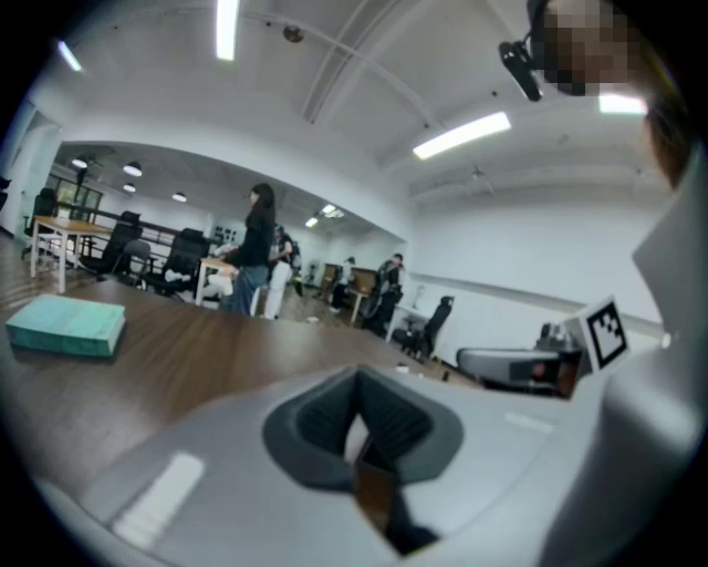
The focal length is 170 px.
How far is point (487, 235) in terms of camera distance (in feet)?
7.482

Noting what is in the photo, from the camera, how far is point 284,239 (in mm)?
2086

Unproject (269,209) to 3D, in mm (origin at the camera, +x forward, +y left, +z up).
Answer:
(1200, 699, 597)

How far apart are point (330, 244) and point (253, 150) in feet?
16.223

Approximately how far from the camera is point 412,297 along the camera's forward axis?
11.312 feet

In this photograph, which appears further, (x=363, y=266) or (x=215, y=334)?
(x=363, y=266)

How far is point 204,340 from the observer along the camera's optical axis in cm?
32.2

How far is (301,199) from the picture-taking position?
16.789ft

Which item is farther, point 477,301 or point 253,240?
point 477,301

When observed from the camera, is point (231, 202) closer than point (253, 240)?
No

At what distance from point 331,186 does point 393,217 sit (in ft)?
4.542

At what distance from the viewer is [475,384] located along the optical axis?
2.004m

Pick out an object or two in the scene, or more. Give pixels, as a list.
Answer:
- teal book (65,323)

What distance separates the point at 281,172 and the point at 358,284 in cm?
327.2

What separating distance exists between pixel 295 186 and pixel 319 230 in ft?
15.541

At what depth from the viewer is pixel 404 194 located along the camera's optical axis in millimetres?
3283

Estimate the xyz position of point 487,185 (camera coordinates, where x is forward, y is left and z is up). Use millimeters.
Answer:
(1994, -2067, 1543)

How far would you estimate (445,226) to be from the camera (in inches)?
116.40
